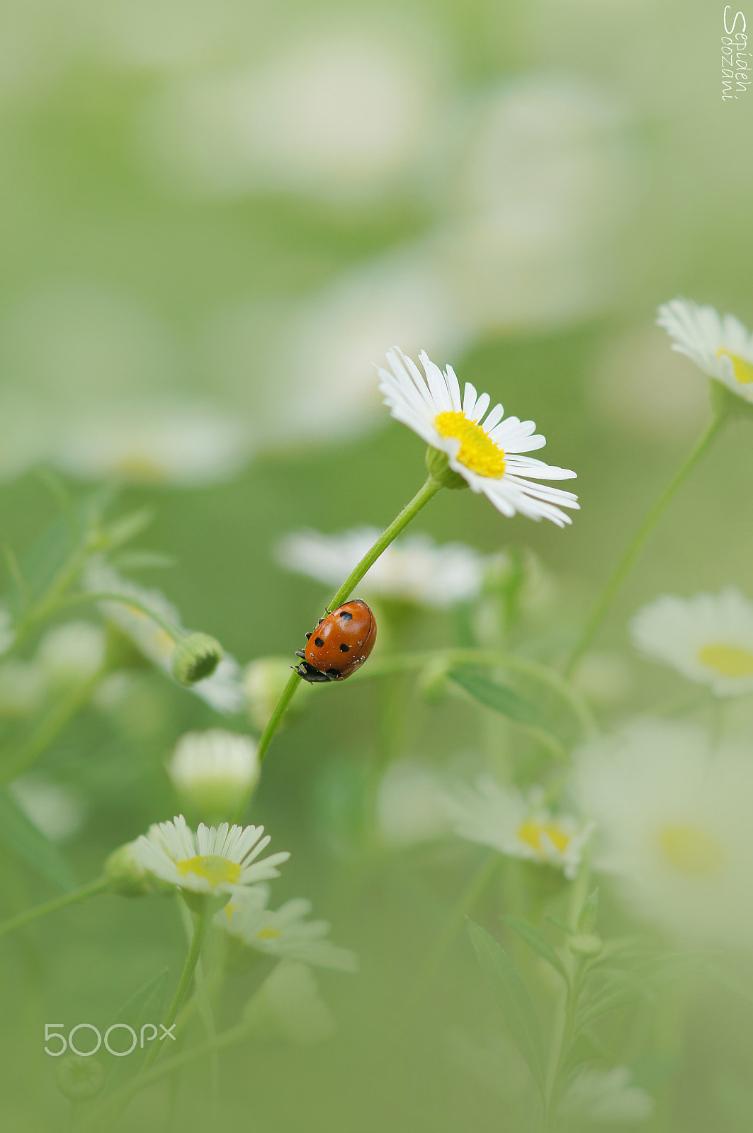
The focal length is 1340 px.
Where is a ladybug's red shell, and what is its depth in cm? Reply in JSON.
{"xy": [339, 644], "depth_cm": 10.8}
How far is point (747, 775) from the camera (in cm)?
11.0
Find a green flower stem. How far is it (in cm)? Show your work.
Location: (347, 592)
Edges: (241, 811), (428, 476)
Size in pixels = √((428 - 241)² + (811 - 476)²) = 384 px
Actual size ≈ 2.5 cm
Distance = focal length × actual size / size in pixels = 1340 × 2.5 / 384 = 8.7 cm
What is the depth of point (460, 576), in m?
0.138
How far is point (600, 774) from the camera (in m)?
0.108
